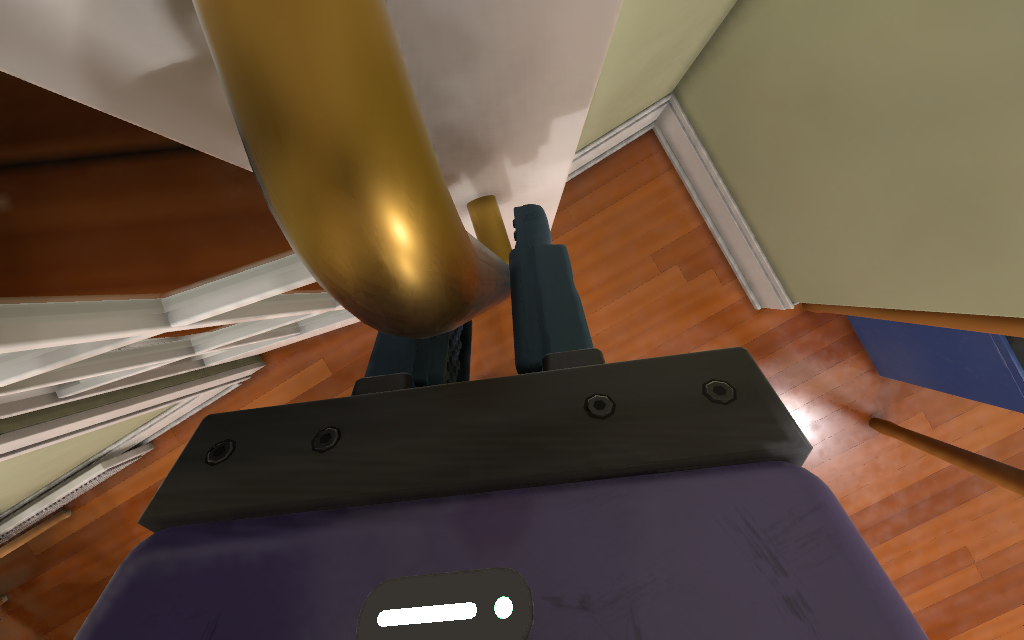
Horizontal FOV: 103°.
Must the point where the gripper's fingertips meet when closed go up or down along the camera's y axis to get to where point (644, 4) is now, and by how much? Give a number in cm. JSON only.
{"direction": "up", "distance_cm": 34.7}

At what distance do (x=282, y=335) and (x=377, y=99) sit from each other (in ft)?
3.06

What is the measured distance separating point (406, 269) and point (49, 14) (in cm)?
6.1

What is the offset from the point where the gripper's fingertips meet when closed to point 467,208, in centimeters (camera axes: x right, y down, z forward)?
(-1.5, -3.1, 6.5)

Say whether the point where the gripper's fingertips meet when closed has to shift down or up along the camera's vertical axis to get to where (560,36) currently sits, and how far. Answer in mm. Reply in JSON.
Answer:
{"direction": "up", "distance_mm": 35}

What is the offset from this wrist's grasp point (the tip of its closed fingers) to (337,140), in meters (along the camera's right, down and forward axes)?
(-0.005, 0.014, -0.120)

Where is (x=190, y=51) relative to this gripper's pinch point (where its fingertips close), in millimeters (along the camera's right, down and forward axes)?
(-42, -14, -88)

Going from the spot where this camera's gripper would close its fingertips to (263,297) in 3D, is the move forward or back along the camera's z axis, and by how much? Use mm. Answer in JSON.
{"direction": "forward", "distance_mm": 179}

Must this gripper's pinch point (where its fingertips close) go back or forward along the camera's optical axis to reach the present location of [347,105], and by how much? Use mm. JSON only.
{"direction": "back", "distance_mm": 119}

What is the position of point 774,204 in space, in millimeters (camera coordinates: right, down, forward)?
(535, -236, 834)

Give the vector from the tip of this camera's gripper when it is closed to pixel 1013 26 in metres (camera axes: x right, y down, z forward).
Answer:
(0.474, -0.245, 0.229)

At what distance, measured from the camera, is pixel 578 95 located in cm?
12.4

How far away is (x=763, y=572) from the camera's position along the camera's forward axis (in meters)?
0.04

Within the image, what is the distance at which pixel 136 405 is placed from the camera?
81.2 cm

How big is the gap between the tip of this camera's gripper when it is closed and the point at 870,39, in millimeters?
647

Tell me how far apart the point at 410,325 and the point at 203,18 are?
0.03 m

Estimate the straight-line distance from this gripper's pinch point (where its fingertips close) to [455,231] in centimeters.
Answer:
11.2

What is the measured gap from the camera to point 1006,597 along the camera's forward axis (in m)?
1.14

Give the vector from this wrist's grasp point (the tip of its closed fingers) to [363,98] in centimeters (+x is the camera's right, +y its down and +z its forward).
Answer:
(-0.3, 1.0, -11.9)

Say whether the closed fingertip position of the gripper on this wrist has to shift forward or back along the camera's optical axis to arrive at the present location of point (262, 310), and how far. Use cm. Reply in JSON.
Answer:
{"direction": "forward", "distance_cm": 29.3}
